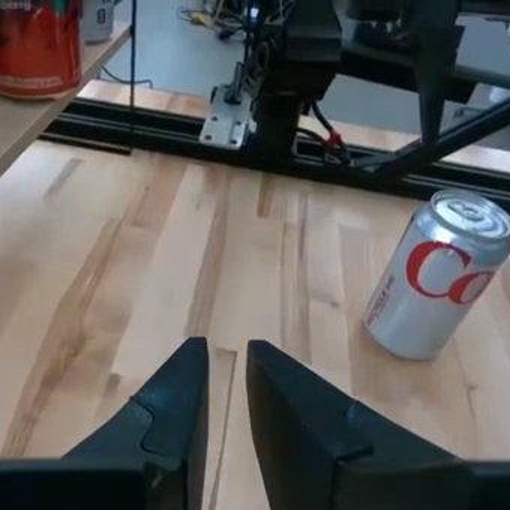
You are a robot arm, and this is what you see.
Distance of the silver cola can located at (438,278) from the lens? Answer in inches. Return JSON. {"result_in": 13.0}
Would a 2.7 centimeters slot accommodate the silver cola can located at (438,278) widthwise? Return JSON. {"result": false}
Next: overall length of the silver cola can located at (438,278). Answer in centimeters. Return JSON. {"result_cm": 13.2}
